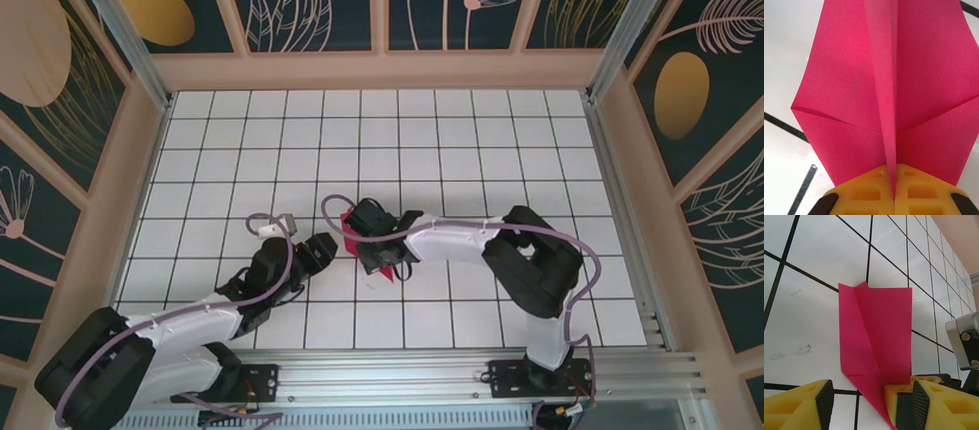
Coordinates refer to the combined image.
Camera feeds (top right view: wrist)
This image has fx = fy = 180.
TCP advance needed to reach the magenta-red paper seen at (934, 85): 1.9 cm
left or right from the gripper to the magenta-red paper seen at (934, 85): Right
